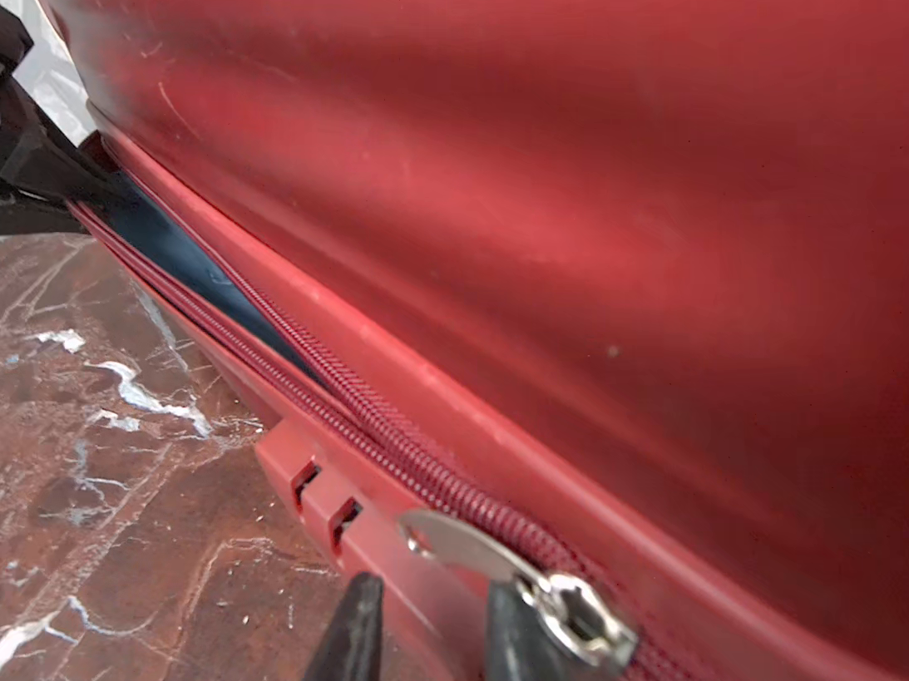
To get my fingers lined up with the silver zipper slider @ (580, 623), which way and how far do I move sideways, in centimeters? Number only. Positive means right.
1.9
